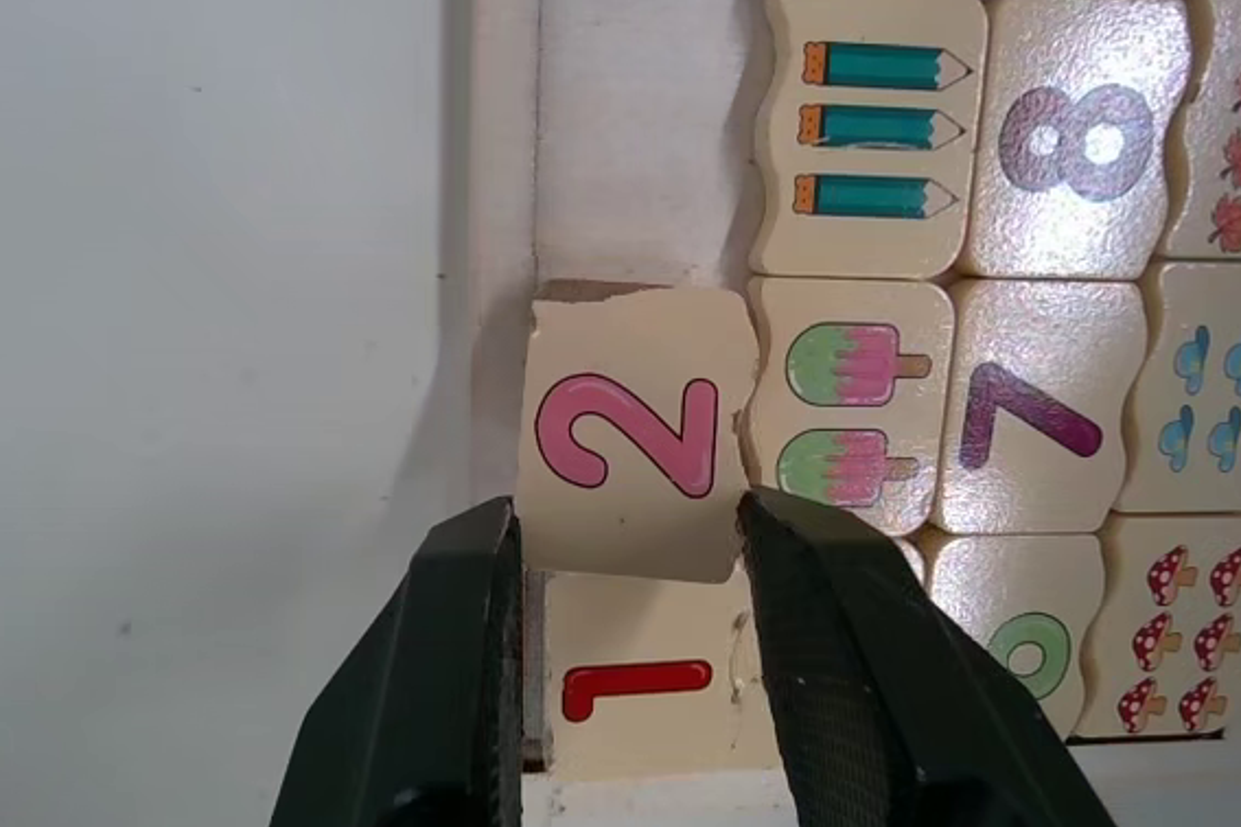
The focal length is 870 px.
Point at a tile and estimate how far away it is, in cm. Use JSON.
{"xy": [870, 112], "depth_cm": 10.6}
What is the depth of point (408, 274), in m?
0.108
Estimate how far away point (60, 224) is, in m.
0.102
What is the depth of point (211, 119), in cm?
10.1
